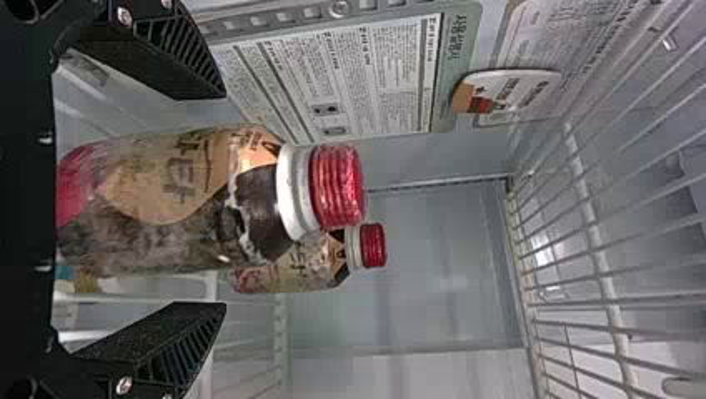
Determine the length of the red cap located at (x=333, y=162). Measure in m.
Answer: 0.034m
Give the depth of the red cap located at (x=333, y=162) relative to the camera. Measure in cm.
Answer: 14.6cm
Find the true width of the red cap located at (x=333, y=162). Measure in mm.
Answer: 21mm
